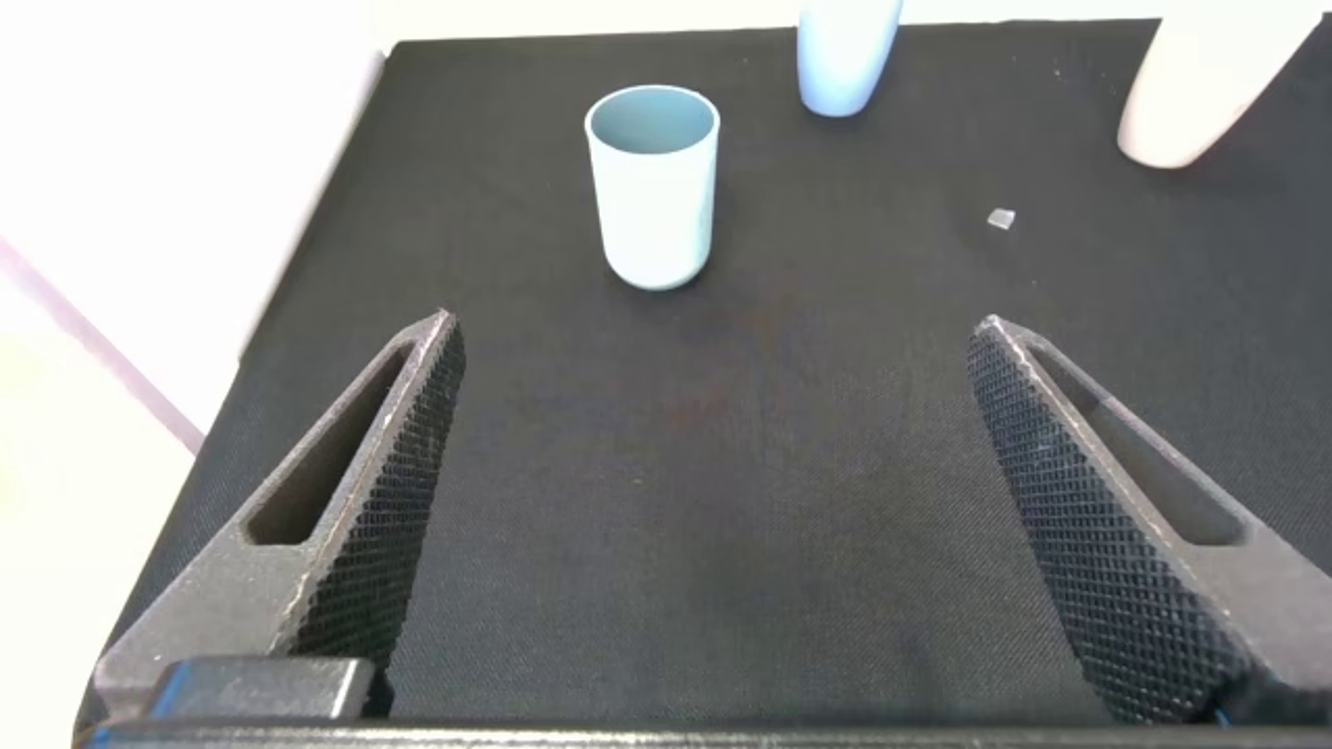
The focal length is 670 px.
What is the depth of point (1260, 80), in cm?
41.6
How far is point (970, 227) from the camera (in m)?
0.445
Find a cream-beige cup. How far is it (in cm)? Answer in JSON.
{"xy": [1189, 88], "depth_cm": 43.0}
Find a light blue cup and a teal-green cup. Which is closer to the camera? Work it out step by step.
Light blue cup: at (846, 59), depth ≈ 49.1 cm
Teal-green cup: at (654, 182), depth ≈ 34.4 cm
Comparison: 34.4 < 49.1
Closer to the camera: teal-green cup
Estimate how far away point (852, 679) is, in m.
0.264
